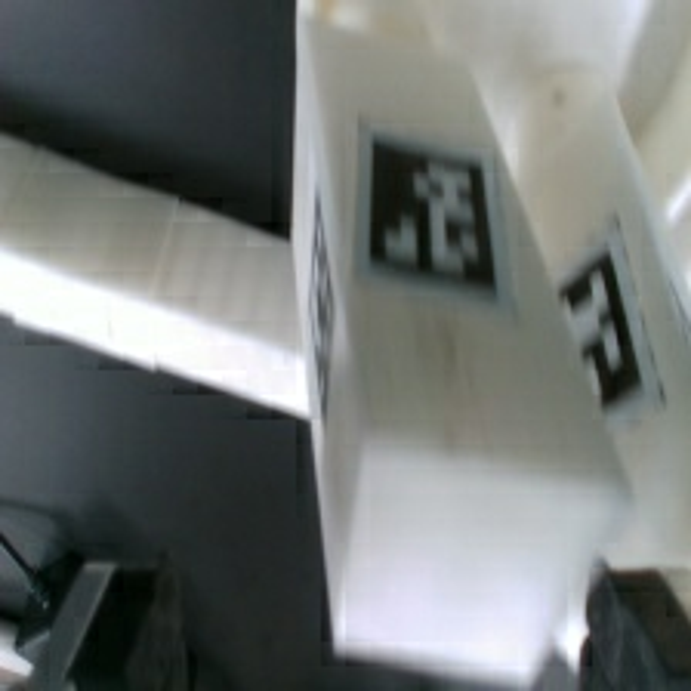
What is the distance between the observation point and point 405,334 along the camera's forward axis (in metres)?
0.071

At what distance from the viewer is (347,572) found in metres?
0.076

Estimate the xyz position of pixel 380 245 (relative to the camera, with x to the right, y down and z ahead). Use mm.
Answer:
(5, -9, 79)

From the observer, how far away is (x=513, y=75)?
141 mm

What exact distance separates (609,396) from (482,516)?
0.052 m

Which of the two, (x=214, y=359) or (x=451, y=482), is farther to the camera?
(x=214, y=359)

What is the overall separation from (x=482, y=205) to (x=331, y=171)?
27mm

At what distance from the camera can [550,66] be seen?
13.9 cm

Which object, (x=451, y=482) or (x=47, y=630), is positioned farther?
(x=47, y=630)

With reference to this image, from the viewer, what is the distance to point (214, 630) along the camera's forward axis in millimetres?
364

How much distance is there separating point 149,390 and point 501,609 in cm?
20.5

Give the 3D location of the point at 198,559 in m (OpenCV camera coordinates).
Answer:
(-0.098, 0.080, 0.316)

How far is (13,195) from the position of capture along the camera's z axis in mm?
170

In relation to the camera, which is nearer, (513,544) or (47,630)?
(513,544)

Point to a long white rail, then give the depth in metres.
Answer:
(124, 285), 0.166 metres

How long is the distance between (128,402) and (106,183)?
0.282ft

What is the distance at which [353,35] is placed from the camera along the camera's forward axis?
4.11 inches

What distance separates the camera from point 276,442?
0.250 m
